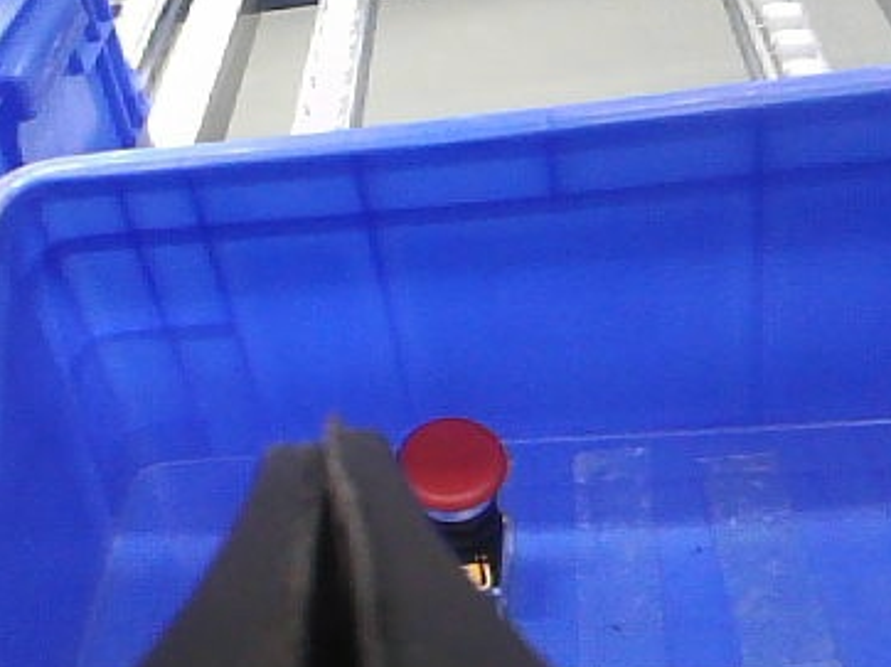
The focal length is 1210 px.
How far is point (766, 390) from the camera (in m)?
0.485
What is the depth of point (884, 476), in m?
0.471
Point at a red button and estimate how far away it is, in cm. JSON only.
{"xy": [454, 459], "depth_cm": 42.3}
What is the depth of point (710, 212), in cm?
43.8
